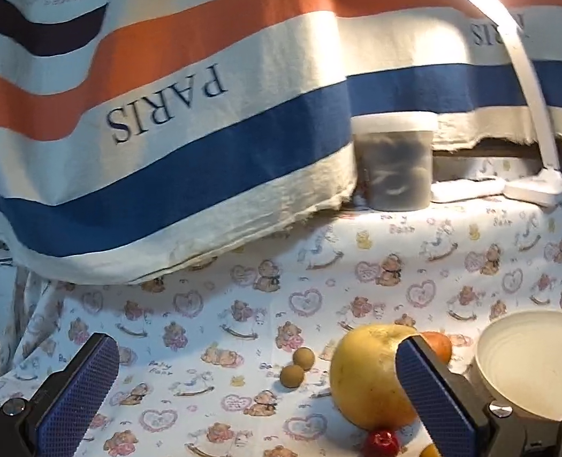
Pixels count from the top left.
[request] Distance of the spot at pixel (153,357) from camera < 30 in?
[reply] yes
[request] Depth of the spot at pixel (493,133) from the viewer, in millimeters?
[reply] approx. 416 mm
